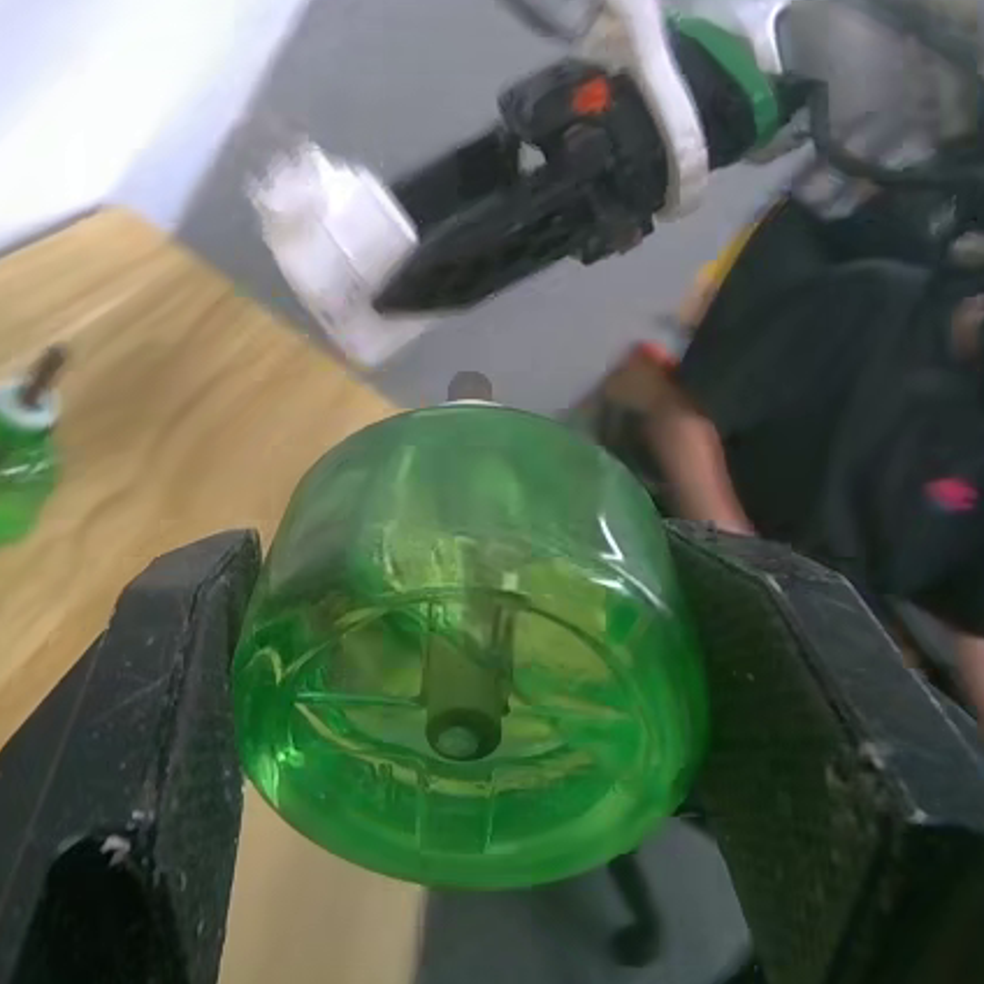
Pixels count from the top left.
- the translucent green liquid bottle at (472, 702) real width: 0.04m
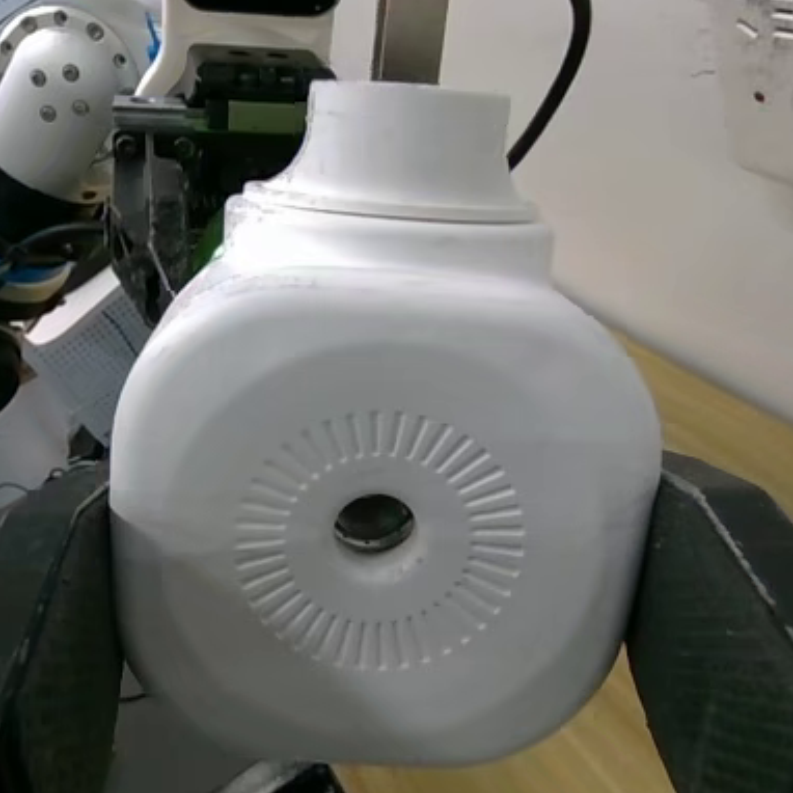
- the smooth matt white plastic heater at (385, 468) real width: 0.06m
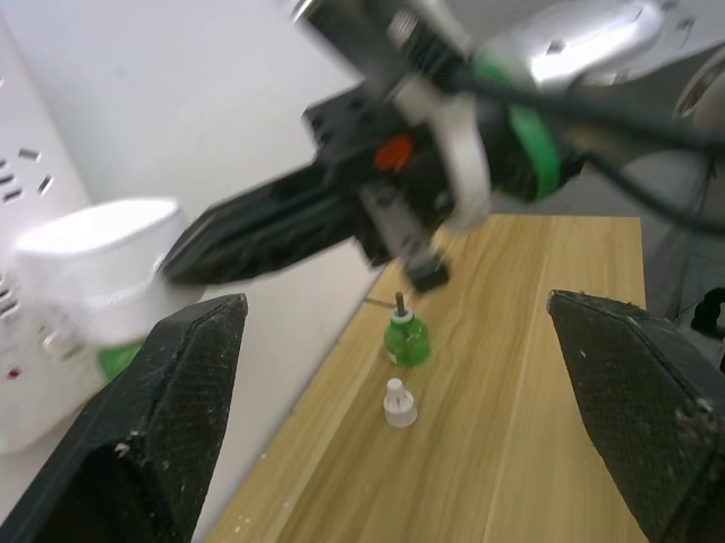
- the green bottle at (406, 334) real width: 0.04m
